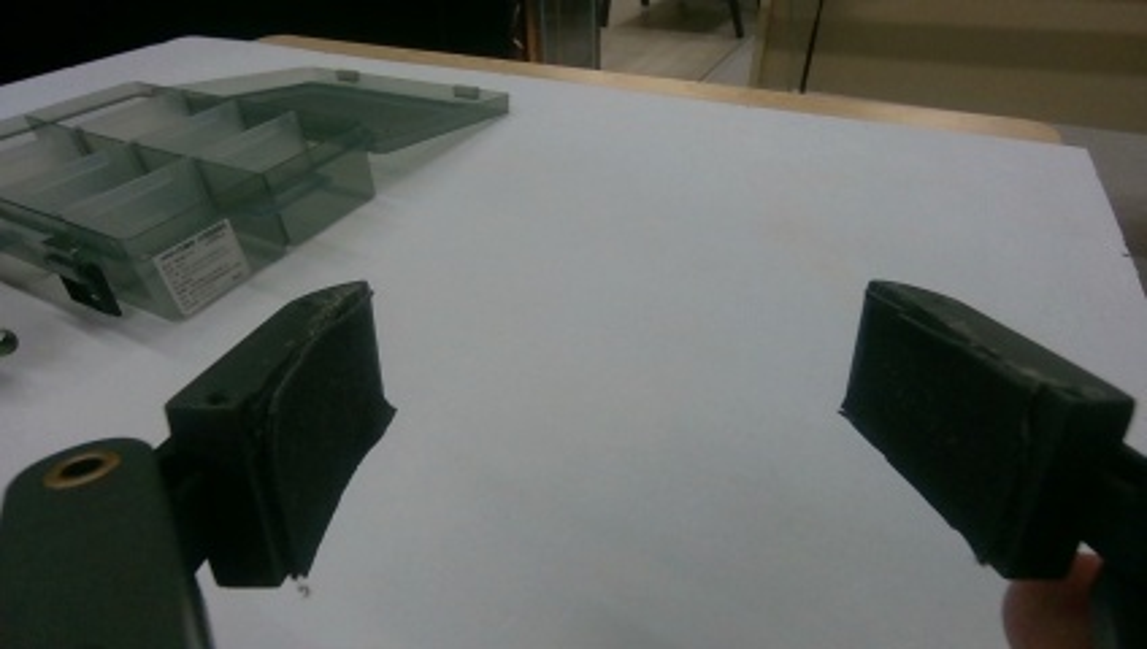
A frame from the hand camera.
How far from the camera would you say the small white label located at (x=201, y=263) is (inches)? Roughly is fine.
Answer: 10 in
